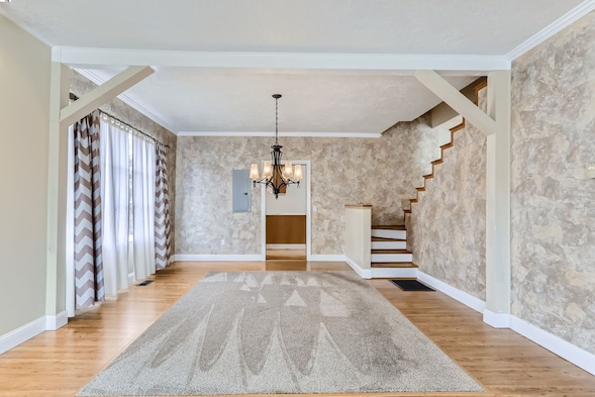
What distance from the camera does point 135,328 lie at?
9.55ft

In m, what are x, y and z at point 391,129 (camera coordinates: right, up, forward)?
(1.99, 1.46, 6.84)

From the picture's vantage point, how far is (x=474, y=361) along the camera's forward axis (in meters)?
2.40

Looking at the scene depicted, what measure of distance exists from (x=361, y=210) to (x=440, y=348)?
9.77 feet

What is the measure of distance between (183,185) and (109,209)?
108 inches

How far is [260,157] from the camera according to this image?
6743mm

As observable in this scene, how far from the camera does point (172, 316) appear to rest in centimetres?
321

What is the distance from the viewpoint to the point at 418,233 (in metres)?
5.29

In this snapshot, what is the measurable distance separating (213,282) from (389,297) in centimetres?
251

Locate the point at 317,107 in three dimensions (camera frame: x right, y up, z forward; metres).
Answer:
(0.31, 1.41, 4.97)

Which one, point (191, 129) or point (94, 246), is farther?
point (191, 129)

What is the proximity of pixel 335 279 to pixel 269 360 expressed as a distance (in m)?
2.83

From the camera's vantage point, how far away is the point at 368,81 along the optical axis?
12.9 ft

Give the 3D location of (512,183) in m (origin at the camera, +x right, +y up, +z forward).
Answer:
(2.09, 0.15, 3.14)

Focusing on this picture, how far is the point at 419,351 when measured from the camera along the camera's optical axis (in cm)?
251

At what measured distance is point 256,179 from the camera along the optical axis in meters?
4.93

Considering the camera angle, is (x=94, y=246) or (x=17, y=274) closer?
(x=17, y=274)

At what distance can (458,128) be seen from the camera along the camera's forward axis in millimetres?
4116

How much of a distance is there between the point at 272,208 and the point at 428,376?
7.56 m

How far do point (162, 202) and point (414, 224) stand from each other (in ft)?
14.4

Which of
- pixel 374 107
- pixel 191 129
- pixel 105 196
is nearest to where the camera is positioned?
pixel 105 196

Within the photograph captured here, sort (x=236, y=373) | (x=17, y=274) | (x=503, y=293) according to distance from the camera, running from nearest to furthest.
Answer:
(x=236, y=373), (x=17, y=274), (x=503, y=293)

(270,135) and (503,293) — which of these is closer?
(503,293)
